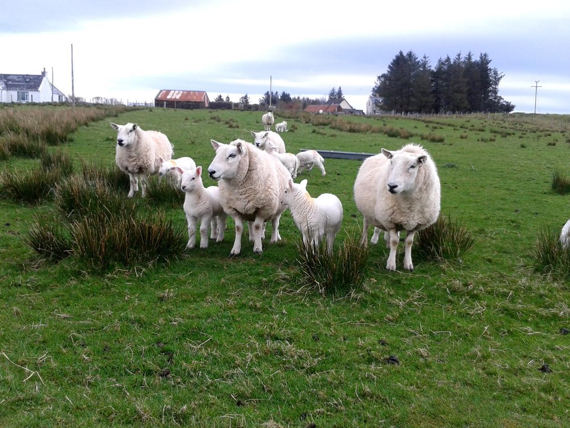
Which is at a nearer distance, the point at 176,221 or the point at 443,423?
the point at 443,423

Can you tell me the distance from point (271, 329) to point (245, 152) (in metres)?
2.87

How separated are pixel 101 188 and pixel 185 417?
4.65 m

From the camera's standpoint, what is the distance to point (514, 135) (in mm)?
28146

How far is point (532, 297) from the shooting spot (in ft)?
16.9

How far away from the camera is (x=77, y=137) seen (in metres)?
16.7

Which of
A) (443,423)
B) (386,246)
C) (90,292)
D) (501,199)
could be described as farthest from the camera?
(501,199)

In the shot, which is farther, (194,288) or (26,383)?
(194,288)

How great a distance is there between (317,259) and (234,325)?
130 cm

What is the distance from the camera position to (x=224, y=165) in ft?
19.8

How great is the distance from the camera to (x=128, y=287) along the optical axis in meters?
5.01

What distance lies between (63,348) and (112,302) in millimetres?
883

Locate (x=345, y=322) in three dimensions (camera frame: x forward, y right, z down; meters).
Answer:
(4.49, 0.59, 1.06)

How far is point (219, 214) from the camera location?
22.4 ft

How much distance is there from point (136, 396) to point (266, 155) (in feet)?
14.3

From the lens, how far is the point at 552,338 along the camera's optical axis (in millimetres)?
4306

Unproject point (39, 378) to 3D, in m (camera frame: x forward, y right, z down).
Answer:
(3.45, -1.84, 1.23)

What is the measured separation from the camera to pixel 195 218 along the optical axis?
6.47 m

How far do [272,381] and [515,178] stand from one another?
12529 millimetres

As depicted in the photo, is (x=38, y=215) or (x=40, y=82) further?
(x=40, y=82)

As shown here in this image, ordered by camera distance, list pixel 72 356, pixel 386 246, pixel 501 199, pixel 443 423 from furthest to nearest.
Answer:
1. pixel 501 199
2. pixel 386 246
3. pixel 72 356
4. pixel 443 423

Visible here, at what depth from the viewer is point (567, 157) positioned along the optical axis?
1845 centimetres

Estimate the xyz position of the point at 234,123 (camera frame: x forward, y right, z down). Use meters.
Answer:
(27.40, -3.03, -5.41)
